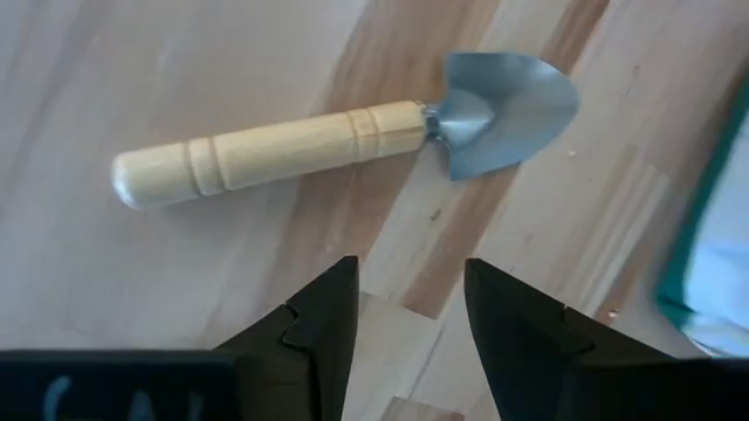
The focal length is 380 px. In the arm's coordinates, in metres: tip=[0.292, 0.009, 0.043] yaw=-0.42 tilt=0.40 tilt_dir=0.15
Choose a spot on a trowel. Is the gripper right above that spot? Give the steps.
Trowel: at (352, 135)
Spot straight below the gripper: (369, 249)
Offset right in the picture ≈ -0.010 m
Offset up in the picture ≈ 0.043 m
Picture right, in the arm's axes = (cos(yaw), sin(yaw)) = (cos(-0.42), sin(-0.42)) = (0.913, -0.408)
Picture up, in the arm's axes = (-sin(yaw), cos(yaw)) = (0.408, 0.913)
Move = offset right * picture right + offset up * picture up = -0.010 * (0.913, -0.408) + 0.043 * (0.408, 0.913) = (0.008, 0.043) m
New position = tip + move = (0.292, 0.009) + (0.008, 0.043) = (0.300, 0.052) m
Distance to move = sqrt(0.008^2 + 0.043^2) = 0.044 m
Lined up (within 0.02 m)? 0.044 >= 0.02, so no
